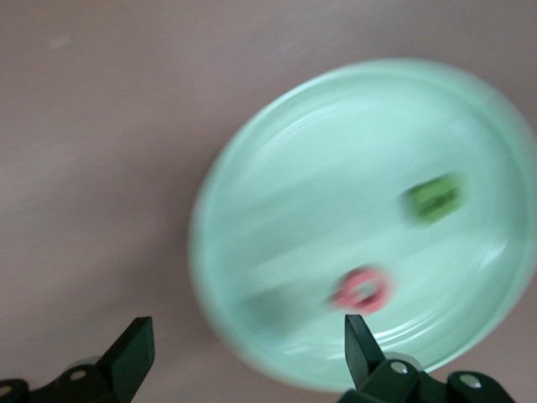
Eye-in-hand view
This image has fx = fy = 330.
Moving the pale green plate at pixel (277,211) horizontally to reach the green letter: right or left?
Right
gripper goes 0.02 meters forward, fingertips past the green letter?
No
